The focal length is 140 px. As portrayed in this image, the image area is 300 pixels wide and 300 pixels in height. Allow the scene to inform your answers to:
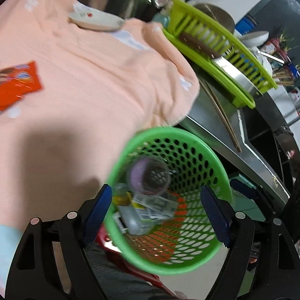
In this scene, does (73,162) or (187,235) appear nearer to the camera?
(73,162)

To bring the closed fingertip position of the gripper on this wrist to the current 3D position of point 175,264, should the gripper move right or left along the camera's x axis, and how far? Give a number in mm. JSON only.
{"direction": "right", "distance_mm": 35}

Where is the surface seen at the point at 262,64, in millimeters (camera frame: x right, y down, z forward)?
(336, -263, 270)

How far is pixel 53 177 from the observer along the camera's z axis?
12.1 cm

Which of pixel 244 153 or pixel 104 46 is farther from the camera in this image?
pixel 244 153

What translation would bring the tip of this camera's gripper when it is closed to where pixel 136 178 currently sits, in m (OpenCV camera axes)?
(-0.037, 0.029, 0.180)

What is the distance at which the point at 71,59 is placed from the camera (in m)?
0.185

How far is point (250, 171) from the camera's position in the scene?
31.8cm

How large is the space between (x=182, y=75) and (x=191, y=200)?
0.328 m

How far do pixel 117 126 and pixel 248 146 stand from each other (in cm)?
36.9

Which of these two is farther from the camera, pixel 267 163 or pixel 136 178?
pixel 267 163

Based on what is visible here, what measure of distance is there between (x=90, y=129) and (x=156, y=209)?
269mm

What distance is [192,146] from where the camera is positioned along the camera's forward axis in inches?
11.85

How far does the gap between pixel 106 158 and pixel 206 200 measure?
0.115m

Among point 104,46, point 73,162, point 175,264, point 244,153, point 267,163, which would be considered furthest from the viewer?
point 267,163

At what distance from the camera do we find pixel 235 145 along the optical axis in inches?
11.89

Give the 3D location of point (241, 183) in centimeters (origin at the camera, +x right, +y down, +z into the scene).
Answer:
(15.9, 5.8, 20.7)

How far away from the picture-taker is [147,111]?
0.222 m

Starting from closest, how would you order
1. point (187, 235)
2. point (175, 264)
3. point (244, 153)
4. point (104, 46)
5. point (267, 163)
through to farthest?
point (175, 264)
point (104, 46)
point (187, 235)
point (244, 153)
point (267, 163)

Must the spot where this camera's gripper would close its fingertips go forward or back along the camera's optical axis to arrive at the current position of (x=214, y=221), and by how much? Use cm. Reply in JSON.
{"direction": "back", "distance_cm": 4.8}

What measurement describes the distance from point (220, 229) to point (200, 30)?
429mm

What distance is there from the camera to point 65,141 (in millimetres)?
141

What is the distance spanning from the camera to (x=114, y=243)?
5.93 inches

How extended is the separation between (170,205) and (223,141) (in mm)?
216

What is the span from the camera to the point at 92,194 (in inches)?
5.37

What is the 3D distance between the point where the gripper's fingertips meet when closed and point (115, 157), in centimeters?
6.6

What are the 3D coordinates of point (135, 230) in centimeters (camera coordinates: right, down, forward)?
(-3.8, 19.4, 30.5)
